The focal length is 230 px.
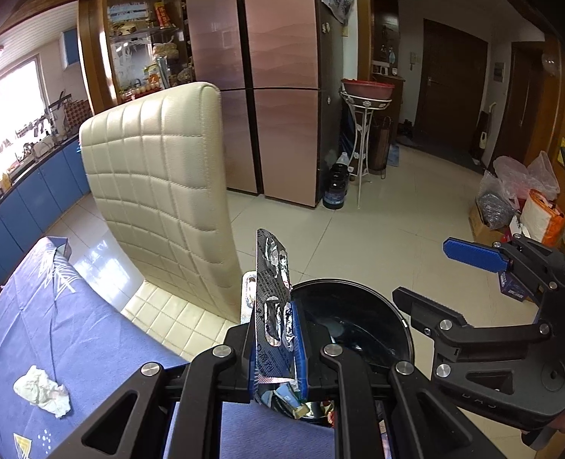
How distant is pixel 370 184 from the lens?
1843mm

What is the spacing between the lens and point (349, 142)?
1716 mm

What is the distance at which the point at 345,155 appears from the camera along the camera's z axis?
1.794 m

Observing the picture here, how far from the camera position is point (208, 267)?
36.2 cm

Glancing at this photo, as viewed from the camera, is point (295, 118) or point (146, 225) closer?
point (146, 225)

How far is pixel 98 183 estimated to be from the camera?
38.5cm

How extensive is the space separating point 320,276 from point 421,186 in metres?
1.434

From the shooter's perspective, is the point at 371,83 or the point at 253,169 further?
the point at 253,169

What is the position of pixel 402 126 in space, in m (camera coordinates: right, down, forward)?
(1.798, -1.574, 2.949)

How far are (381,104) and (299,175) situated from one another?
2.324ft

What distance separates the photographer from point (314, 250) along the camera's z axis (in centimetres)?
131.5

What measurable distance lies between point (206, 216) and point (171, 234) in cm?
12.2

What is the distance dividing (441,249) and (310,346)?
1.586m

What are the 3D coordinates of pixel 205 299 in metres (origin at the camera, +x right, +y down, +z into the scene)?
(-0.176, 0.158, 0.496)

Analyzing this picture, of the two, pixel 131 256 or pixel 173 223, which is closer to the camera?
pixel 173 223

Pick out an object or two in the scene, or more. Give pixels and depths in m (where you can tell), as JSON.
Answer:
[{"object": "cream chair", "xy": [163, 187], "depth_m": 0.307}, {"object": "blue tablecloth", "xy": [87, 324], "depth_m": 0.205}, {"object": "blister pack", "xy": [273, 293], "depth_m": 0.106}, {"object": "crumpled tissue", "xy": [41, 390]}]

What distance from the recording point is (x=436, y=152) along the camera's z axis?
2547 mm

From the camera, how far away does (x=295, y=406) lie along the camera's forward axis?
0.372 metres
